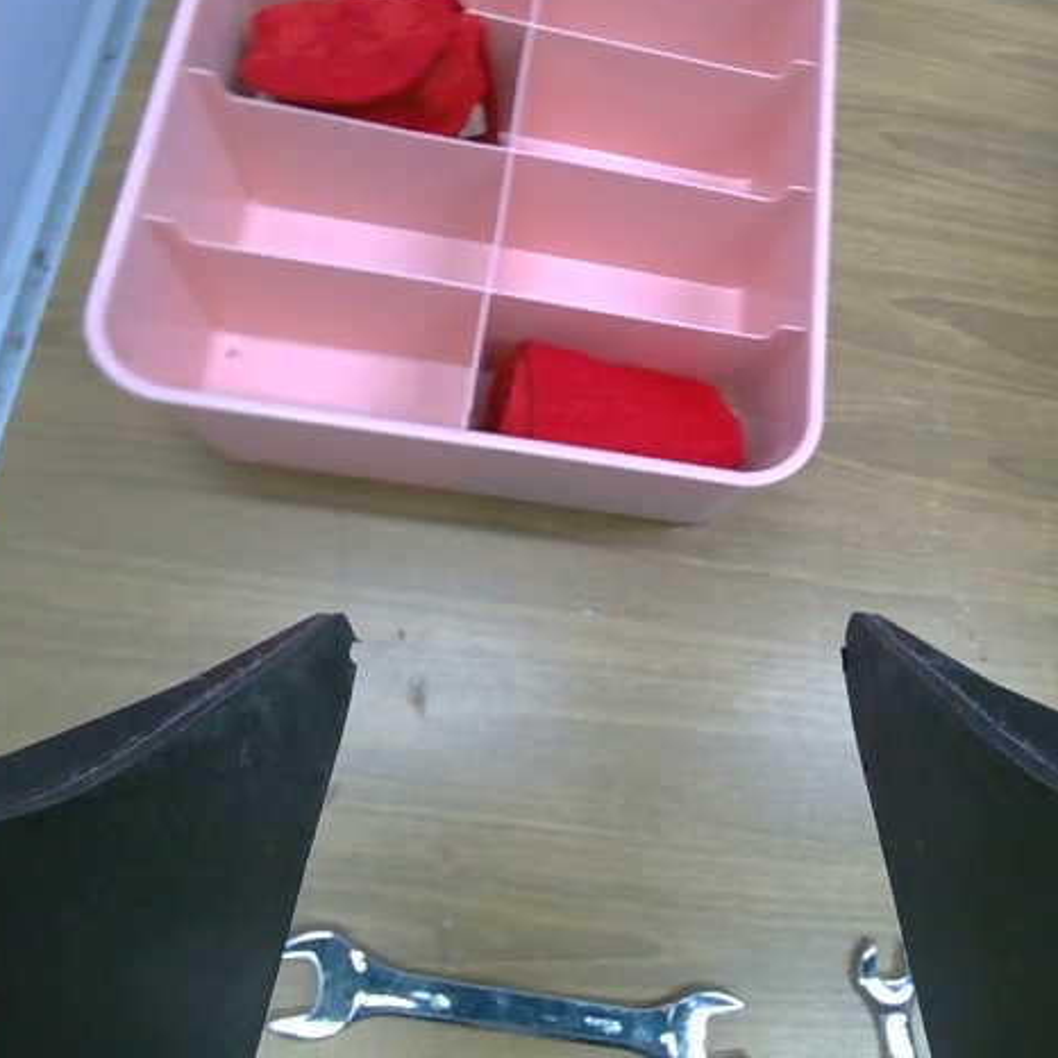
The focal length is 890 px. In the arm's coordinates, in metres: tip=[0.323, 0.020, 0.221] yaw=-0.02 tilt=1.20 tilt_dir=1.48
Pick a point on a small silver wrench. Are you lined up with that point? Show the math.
Small silver wrench: pixel (888, 995)
Where the gripper would land if lowered straight down: (515, 736)
Error right in the picture ≈ 0.146 m
Error up in the picture ≈ -0.095 m
Picture right, in the arm's axes = (cos(yaw), sin(yaw)) = (cos(-0.02), sin(-0.02)) = (1.000, -0.020)
Picture up, in the arm's axes = (-sin(yaw), cos(yaw)) = (0.020, 1.000)
Move = error right × picture right + error up × picture up = 0.146 × (1.000, -0.020) + (-0.095) × (0.020, 1.000) = (0.144, -0.098) m
Goal = tip + move = (0.323, 0.020) + (0.144, -0.098) = (0.467, -0.078) m
Length of the move = √(0.144² + (-0.098)²) = 0.174 m
Lined up (within 0.02 m)? 0.174 ≥ 0.02, so no
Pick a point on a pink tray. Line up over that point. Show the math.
Pink tray: pixel (318, 284)
Where the gripper would land if lowered straight down: (515, 736)
Error right in the picture ≈ -0.081 m
Error up in the picture ≈ 0.152 m
Picture right, in the arm's axes = (cos(yaw), sin(yaw)) = (cos(-0.02), sin(-0.02)) = (1.000, -0.020)
Picture up, in the arm's axes = (-sin(yaw), cos(yaw)) = (0.020, 1.000)
Move = error right × picture right + error up × picture up = -0.081 × (1.000, -0.020) + 0.152 × (0.020, 1.000) = (-0.078, 0.154) m
Goal = tip + move = (0.323, 0.020) + (-0.078, 0.154) = (0.245, 0.174) m
Length of the move = √((-0.078)² + 0.154²) = 0.173 m
Lined up already (within 0.02 m)? 0.173 ≥ 0.02, so no
